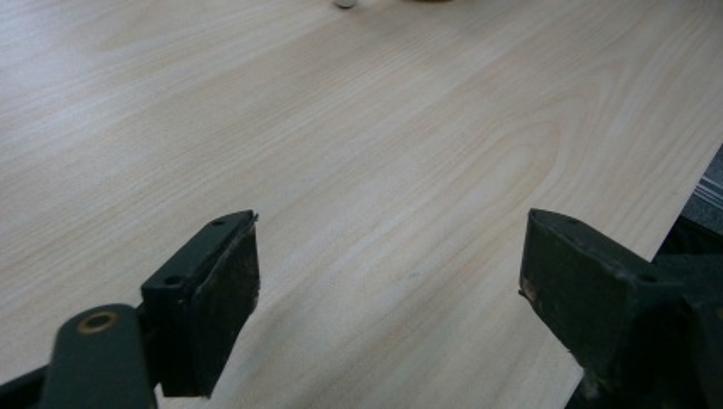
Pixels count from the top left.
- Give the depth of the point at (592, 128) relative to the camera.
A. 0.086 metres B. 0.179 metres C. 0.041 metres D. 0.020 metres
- B
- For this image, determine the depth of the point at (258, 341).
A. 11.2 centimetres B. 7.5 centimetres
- A
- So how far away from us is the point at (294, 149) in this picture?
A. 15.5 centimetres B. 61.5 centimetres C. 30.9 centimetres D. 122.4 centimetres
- A
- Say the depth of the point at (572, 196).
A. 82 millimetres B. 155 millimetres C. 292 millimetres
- B
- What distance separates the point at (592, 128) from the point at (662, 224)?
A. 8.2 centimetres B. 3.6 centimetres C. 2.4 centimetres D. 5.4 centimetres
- D
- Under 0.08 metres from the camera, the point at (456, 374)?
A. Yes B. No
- B
